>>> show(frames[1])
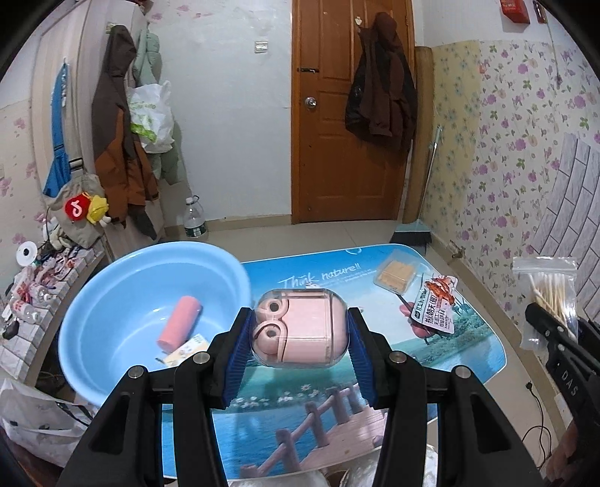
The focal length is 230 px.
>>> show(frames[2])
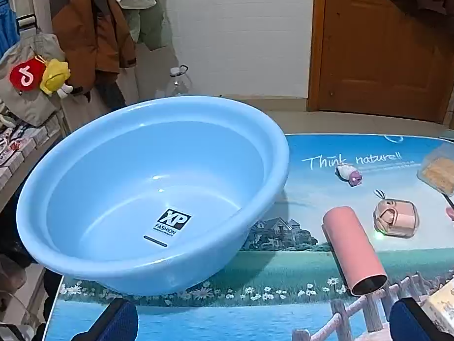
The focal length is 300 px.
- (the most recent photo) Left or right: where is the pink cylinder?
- Right.
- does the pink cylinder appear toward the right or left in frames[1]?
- Left.
